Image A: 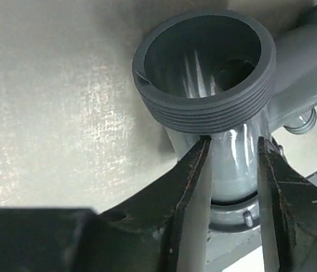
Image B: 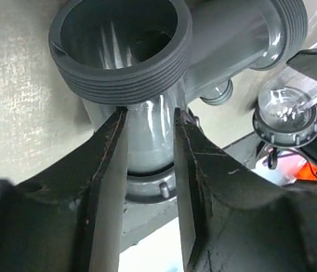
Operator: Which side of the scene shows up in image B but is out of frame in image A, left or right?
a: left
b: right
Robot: b: right
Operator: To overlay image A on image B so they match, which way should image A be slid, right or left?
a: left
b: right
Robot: a: left
